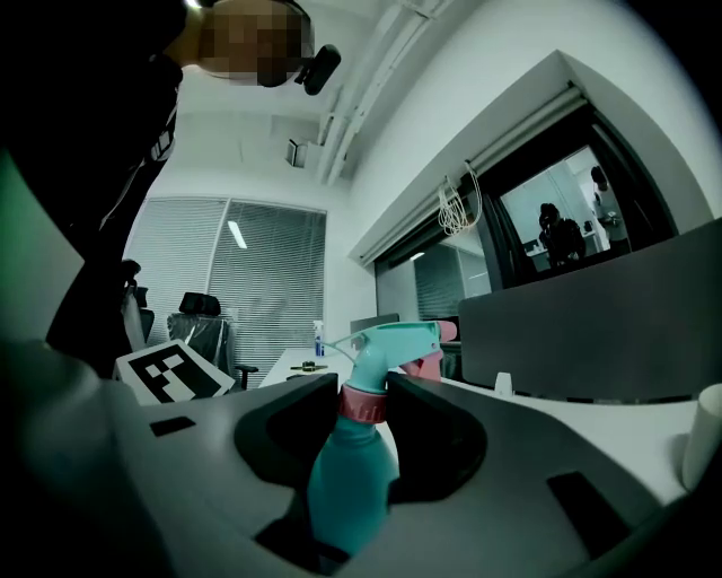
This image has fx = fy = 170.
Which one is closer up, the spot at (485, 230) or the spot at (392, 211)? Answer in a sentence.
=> Of the spot at (485, 230) and the spot at (392, 211), the lower depth value goes to the spot at (485, 230).
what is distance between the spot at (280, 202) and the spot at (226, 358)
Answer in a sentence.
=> The distance separating the spot at (280, 202) and the spot at (226, 358) is roughly 66.7 inches.
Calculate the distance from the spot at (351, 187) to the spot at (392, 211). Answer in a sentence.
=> The distance of the spot at (351, 187) from the spot at (392, 211) is about 49.2 inches.
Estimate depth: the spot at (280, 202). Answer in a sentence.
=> Seen from the camera, the spot at (280, 202) lies at a depth of 67.8 inches.
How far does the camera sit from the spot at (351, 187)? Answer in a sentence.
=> Seen from the camera, the spot at (351, 187) lies at a depth of 80.9 inches.
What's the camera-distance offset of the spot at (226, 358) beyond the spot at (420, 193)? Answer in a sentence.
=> Taking the spot at (420, 193) as the reference, the spot at (226, 358) is farther away by 7.5 inches.
